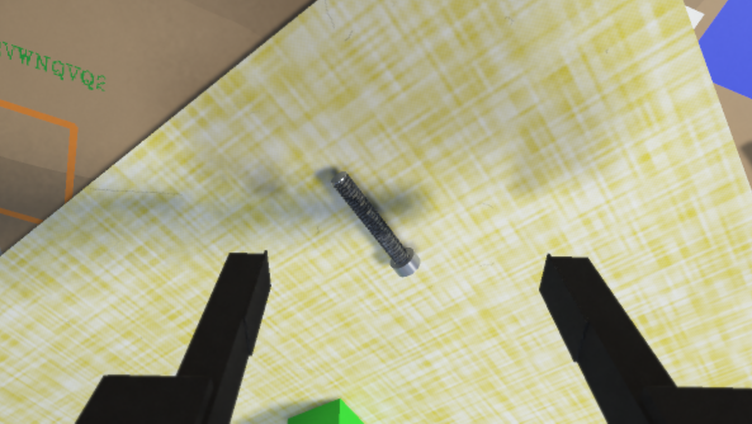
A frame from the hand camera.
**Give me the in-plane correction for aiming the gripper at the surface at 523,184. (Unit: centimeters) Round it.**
right by 4, up by 1

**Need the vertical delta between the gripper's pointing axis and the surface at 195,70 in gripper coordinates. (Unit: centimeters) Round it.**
up by 4

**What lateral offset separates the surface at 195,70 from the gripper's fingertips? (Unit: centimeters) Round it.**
left by 6

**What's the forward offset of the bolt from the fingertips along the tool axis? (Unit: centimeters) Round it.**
3

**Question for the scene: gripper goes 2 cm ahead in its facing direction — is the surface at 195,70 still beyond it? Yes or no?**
yes

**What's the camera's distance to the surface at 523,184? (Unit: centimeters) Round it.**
15

